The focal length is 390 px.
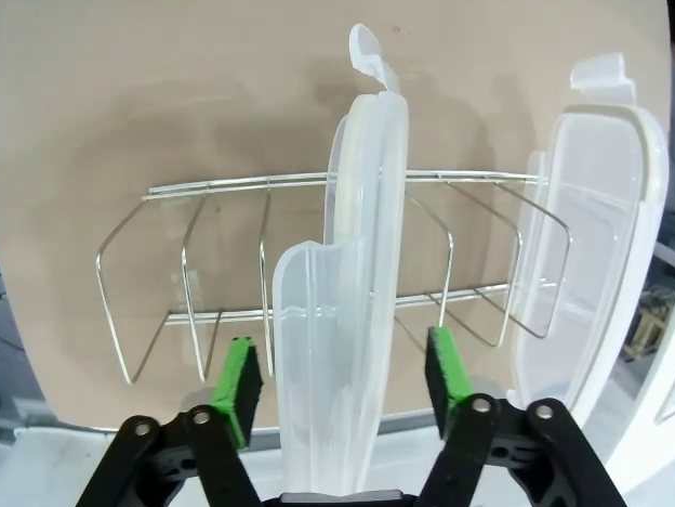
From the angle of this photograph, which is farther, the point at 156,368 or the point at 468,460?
the point at 156,368

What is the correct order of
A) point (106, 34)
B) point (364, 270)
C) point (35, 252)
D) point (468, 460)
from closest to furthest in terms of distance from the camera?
point (468, 460), point (364, 270), point (106, 34), point (35, 252)

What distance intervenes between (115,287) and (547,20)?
369 millimetres

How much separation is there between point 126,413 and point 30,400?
1469 millimetres

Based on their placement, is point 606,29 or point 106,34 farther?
point 606,29

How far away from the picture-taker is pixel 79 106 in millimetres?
198

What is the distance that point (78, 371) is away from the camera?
0.260 metres

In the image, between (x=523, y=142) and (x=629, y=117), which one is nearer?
(x=629, y=117)

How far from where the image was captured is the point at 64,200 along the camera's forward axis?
0.709ft

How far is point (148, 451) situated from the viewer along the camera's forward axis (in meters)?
0.083

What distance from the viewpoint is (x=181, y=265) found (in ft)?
0.811

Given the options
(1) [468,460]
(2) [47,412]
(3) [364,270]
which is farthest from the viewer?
(2) [47,412]

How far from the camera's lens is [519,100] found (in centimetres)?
24.7

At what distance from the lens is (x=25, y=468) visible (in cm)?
97.6

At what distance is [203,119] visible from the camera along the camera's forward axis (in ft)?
0.716

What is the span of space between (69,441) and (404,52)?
1681 millimetres

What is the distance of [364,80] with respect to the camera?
22.7 cm

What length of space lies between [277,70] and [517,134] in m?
0.172

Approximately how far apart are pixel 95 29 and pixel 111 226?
130mm

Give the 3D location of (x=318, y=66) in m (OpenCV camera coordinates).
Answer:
(-0.011, -0.112, 0.219)

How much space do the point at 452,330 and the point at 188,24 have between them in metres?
0.290

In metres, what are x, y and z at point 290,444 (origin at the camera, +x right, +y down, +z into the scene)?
(-0.013, 0.052, 0.097)

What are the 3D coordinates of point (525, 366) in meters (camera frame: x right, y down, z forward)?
(0.128, 0.077, 0.240)
